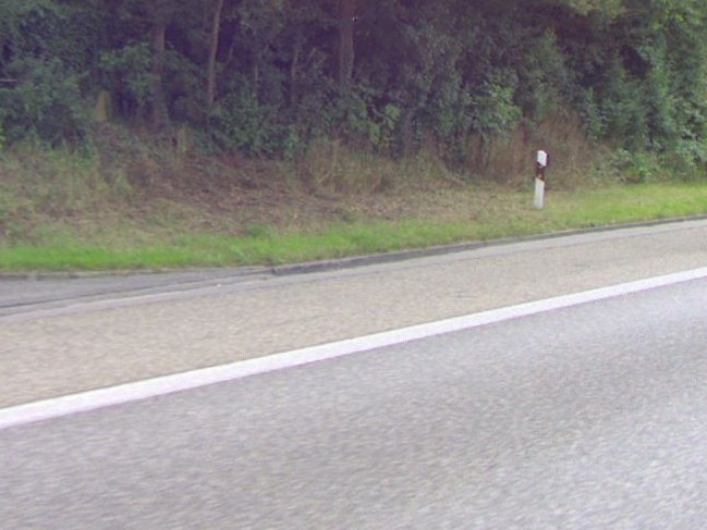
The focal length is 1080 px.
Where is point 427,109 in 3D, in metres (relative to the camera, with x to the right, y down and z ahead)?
(1.39, -2.89, 21.73)

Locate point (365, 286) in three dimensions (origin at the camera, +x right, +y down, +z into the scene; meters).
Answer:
(0.09, 0.20, 10.91)

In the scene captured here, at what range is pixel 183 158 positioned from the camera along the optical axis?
1590 cm

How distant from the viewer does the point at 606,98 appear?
28.1m

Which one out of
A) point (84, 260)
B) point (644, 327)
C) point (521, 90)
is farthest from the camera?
point (521, 90)

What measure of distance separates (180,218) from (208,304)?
4466 millimetres

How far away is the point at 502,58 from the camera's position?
25.0m

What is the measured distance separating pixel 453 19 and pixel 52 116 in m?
10.8

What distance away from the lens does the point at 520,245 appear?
51.8 feet

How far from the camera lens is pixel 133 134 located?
15514 millimetres

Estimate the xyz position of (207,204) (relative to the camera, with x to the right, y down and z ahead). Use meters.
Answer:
(-1.96, -0.78, 14.89)

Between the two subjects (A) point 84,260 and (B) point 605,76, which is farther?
(B) point 605,76

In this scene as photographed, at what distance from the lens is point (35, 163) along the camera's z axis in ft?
44.4

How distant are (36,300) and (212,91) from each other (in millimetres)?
9939

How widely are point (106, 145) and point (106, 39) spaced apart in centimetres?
225

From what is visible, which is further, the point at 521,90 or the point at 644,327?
the point at 521,90

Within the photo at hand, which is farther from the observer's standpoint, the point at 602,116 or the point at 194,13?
the point at 602,116

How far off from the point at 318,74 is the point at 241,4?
3.69 m

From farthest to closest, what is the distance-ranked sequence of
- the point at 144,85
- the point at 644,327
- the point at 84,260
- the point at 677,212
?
the point at 677,212
the point at 144,85
the point at 84,260
the point at 644,327

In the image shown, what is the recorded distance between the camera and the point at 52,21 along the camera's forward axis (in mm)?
15114

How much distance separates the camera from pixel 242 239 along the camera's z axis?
13000 millimetres

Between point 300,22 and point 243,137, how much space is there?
258cm

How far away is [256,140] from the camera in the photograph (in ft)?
56.1
